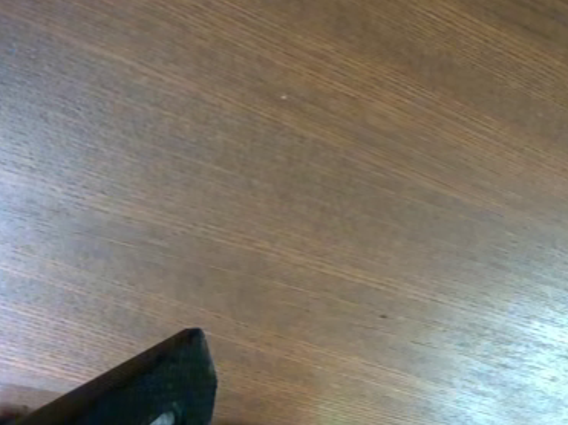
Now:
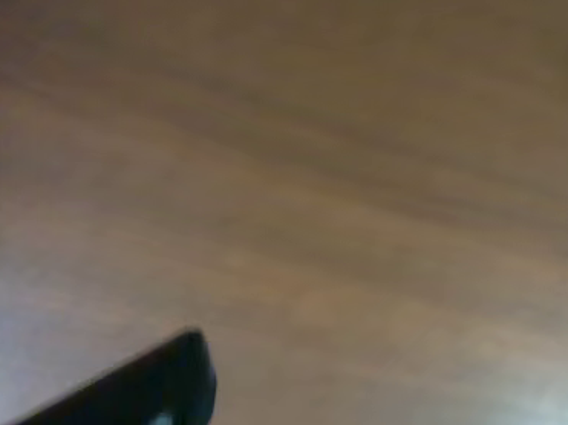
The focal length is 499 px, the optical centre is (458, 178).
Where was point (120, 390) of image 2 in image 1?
on the gripper
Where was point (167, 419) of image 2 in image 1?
on the gripper
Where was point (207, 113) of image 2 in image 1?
out of view
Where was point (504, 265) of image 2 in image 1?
out of view
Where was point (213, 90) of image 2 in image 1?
out of view
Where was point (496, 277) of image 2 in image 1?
out of view
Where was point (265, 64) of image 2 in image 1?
out of view
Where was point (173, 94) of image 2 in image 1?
out of view
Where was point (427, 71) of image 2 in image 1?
out of view
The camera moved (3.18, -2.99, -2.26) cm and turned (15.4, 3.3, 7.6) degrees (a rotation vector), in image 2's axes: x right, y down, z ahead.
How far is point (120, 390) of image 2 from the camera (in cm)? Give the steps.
In image 1: it moves with the camera, so can't triangulate
Depth ≈ 7.0 cm
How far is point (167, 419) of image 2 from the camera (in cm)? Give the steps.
In image 1: it moves with the camera, so can't triangulate
Depth ≈ 8.1 cm
